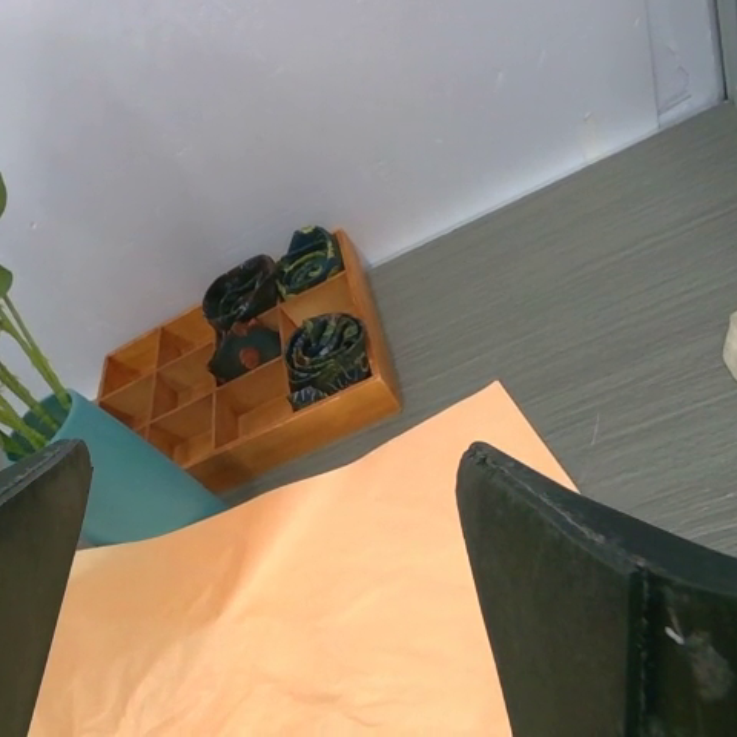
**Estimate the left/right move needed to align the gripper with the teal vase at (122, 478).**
11.0 cm to the left

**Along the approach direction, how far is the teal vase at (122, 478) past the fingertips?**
16.9 cm

